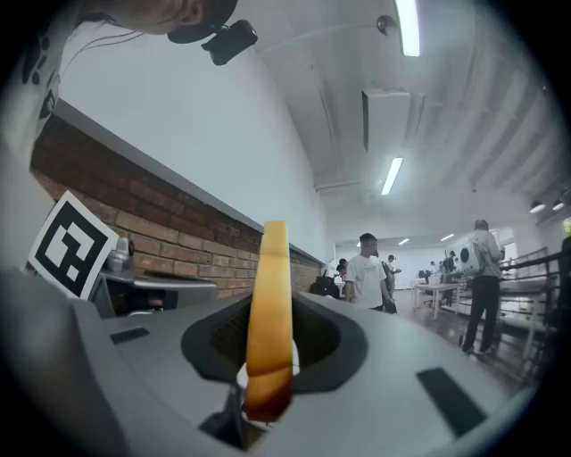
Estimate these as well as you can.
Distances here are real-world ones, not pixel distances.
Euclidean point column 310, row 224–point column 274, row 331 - 1817 mm
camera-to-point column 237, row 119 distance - 584 mm
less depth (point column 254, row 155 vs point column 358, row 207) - point column 254, row 155
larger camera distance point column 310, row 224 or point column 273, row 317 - point column 310, row 224
